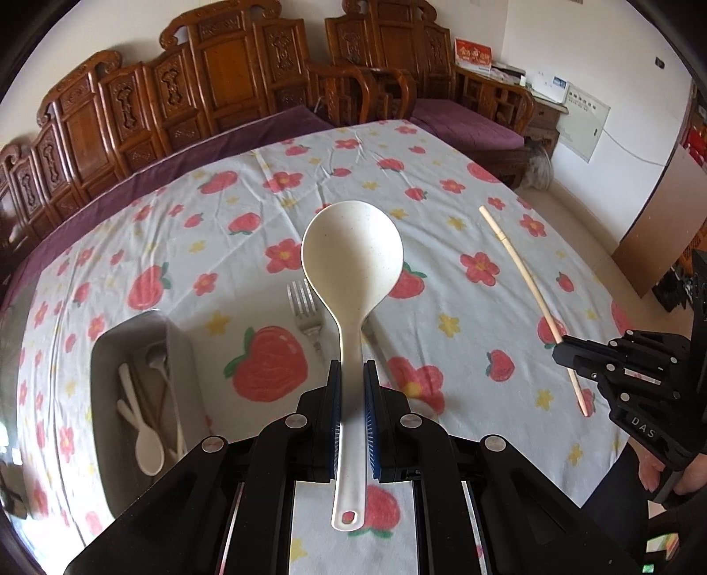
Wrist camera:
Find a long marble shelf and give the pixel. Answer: This image doesn't seem to have a long marble shelf in it.
